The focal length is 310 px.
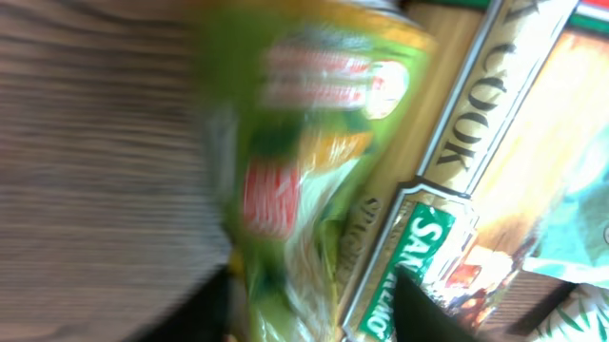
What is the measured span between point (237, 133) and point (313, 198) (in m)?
0.026

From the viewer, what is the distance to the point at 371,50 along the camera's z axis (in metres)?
0.074

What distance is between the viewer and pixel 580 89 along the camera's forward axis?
7.9cm

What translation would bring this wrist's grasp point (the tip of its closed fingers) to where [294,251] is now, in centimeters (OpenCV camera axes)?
(-0.2, -1.2, -0.9)

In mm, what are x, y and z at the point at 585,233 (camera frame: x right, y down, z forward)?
(110, 24, 120)

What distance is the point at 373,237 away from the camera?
101mm

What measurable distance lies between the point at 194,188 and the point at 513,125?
0.116 m

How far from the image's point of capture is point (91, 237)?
139 mm

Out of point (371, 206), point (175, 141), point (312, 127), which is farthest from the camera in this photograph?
point (175, 141)

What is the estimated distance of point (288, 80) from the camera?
0.075m

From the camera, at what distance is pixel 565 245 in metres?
0.124

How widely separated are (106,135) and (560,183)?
0.160m

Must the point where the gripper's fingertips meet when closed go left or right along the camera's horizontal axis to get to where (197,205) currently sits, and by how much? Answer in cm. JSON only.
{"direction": "left", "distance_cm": 4.6}

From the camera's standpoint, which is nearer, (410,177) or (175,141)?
(410,177)

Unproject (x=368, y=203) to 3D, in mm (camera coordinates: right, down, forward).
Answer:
(20, 10, 100)

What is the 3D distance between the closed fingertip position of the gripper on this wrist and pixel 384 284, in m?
0.030

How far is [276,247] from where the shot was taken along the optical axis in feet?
0.275

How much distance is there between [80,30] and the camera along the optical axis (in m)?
0.102

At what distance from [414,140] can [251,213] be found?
5.0 cm

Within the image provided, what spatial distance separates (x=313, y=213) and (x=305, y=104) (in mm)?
30

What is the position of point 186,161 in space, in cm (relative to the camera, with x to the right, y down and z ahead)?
(-4.8, -0.4, 12.6)

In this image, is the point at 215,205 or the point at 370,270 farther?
the point at 215,205

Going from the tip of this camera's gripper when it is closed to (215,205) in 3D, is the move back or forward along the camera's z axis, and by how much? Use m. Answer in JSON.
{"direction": "forward", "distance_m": 0.040}

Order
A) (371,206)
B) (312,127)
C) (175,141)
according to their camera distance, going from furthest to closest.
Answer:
(175,141) → (371,206) → (312,127)

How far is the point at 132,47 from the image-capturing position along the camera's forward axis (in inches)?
4.13

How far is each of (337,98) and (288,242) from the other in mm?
40
